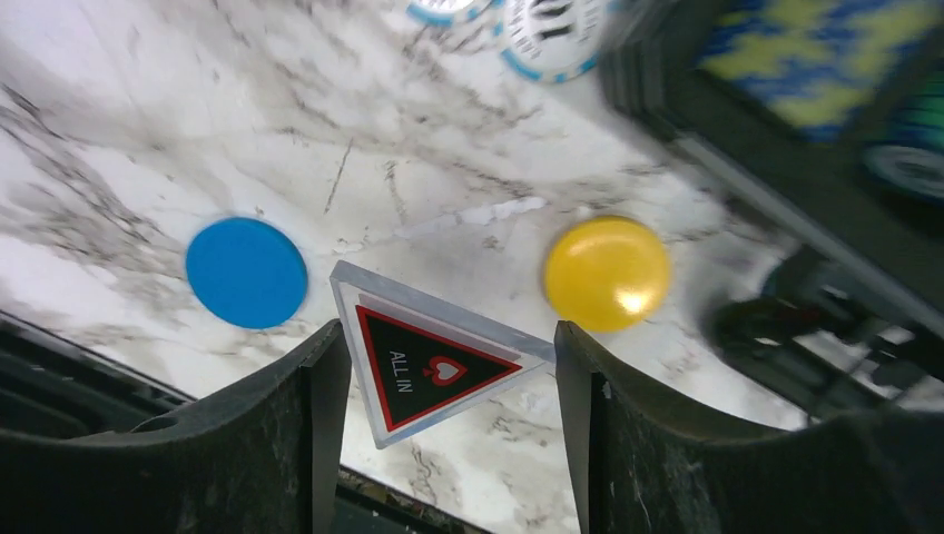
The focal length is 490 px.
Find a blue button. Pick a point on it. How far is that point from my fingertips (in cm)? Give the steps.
Where the fingertips would meet: pixel (457, 331), depth ≈ 14.9 cm
Blue button: pixel (247, 273), depth ≈ 20.2 cm
Ahead = object depth − fingertip depth = 20.2 − 14.9 = 5.3 cm
Right of the fingertips ≈ -9.0 cm
Down from the fingertips ≈ -1.7 cm
Straight-line distance = √(ahead² + right² + down²) = √(5.3² + (-9.0)² + (-1.7)²) = 10.6 cm
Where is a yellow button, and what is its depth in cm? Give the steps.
Pixel: (608, 267)
Edge pixels: (550, 302), (662, 246)
Apparent size = √((662 − 550)² + (302 − 246)²) = 125 px
Actual size ≈ 5.0 cm
Distance from the camera = focal length × actual size ÷ apparent size = 490 × 5.0 ÷ 125 = 19.6 cm
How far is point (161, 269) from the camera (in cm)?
20.7
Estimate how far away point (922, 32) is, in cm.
10.4
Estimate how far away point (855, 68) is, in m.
0.10
